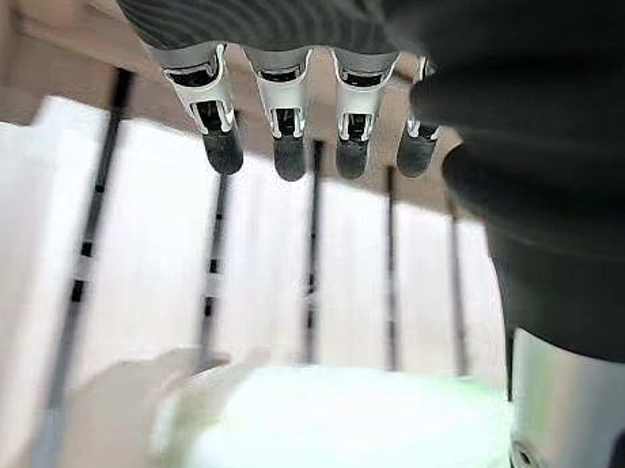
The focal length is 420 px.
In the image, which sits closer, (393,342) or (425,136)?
(425,136)

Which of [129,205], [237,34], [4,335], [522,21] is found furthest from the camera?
[129,205]

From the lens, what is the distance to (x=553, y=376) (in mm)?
68

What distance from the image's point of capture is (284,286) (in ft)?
1.099

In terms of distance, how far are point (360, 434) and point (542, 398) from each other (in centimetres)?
20.3

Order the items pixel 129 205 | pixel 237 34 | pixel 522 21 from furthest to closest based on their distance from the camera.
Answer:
pixel 129 205 > pixel 237 34 > pixel 522 21

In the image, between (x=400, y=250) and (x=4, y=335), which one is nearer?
(x=4, y=335)

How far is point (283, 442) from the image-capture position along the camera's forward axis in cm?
23.5

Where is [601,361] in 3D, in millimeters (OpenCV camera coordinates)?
(43, 19, 62)

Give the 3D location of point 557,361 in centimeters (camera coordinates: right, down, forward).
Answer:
(3.9, 2.0, 6.6)

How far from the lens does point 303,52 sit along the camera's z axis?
120mm

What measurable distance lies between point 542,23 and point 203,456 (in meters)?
0.242

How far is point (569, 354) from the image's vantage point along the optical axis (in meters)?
0.064

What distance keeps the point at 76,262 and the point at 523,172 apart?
282 mm

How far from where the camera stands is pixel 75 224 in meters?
0.280

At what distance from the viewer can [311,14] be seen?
7.5cm

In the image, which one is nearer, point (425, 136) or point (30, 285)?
point (425, 136)

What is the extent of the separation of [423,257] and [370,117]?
0.268m

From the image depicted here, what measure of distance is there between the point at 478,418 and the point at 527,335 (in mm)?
257

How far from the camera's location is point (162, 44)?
9.7 cm

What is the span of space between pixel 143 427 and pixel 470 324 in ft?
0.983

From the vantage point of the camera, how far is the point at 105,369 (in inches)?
10.47

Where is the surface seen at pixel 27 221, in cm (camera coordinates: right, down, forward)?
(-17.4, -0.7, 26.8)
